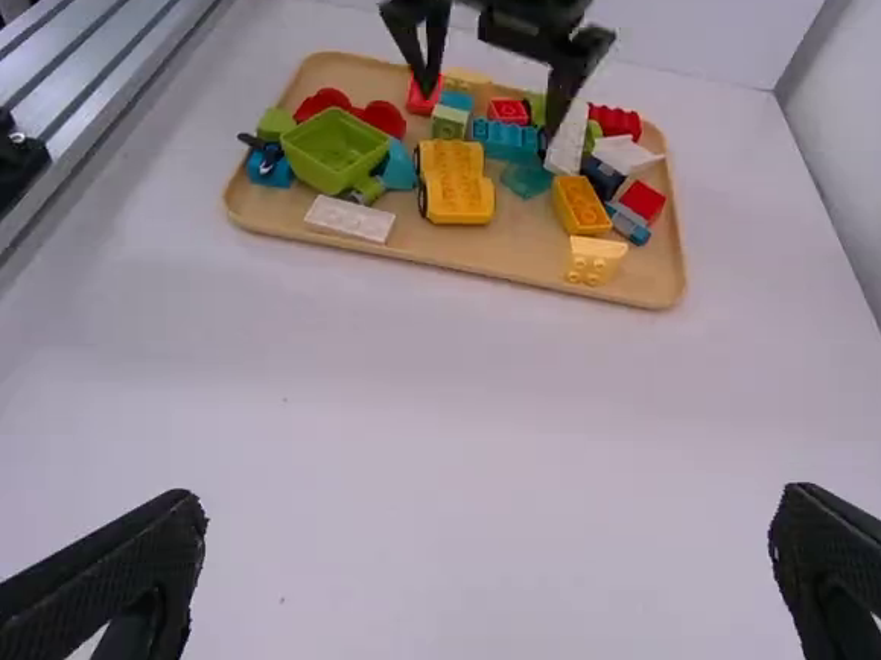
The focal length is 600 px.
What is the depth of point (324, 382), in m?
0.390
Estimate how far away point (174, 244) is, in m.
0.440
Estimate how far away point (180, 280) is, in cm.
42.0
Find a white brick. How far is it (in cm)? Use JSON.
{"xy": [350, 219], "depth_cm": 46.6}
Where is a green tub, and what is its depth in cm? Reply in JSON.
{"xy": [330, 151], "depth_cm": 49.6}
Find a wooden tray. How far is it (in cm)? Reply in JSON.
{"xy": [458, 262], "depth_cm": 46.4}
